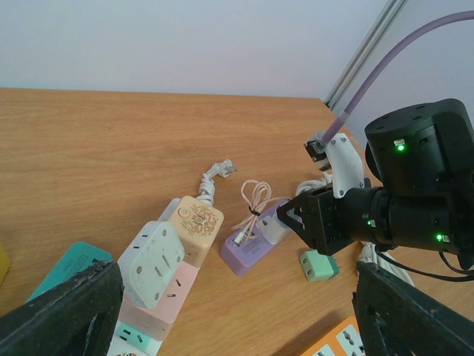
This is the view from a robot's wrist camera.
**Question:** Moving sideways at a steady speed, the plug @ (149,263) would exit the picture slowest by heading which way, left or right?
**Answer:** right

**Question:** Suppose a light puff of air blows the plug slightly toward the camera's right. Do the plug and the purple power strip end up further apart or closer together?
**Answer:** closer together

